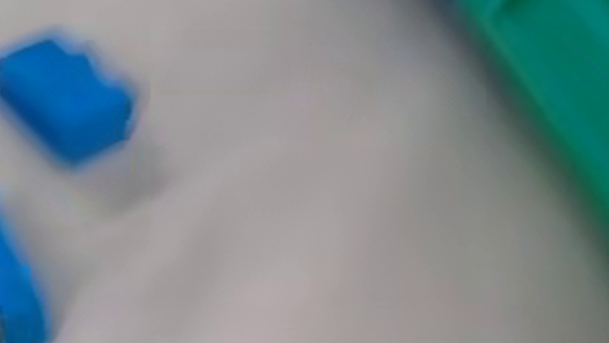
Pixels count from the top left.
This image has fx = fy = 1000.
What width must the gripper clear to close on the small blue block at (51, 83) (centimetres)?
About 2.3 centimeters.
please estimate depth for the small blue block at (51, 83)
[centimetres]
About 23.8 centimeters.
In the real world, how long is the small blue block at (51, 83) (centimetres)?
About 3.4 centimeters.
